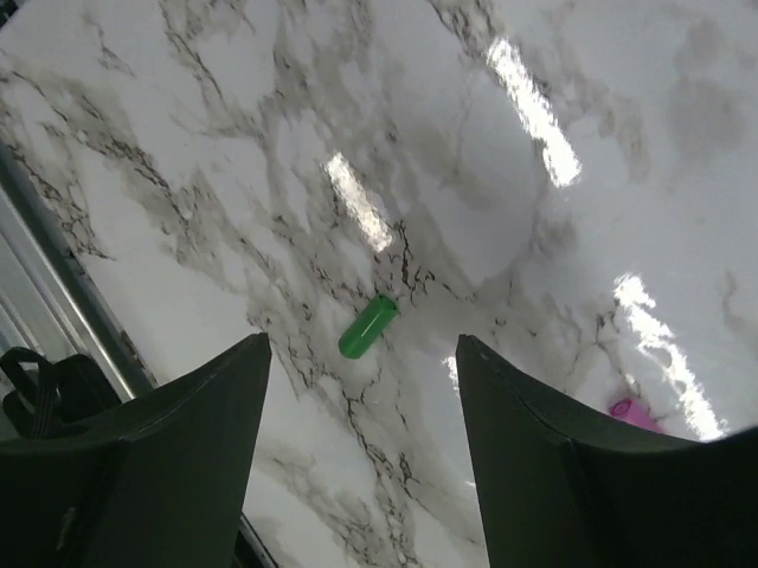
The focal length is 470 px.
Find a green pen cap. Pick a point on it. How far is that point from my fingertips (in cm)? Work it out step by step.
Where the fingertips would meet: at (362, 348), depth ≈ 14.9 cm
Green pen cap: at (374, 318), depth ≈ 20.2 cm
Forward = object depth − fingertip depth = 20.2 − 14.9 = 5.3 cm
Right of the fingertips ≈ 0.3 cm
Down from the fingertips ≈ -0.6 cm
Straight-line distance = √(forward² + right² + down²) = √(5.3² + 0.3² + (-0.6)²) = 5.3 cm
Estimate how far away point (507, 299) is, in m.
0.19
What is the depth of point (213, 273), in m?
0.22
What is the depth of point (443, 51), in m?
0.18
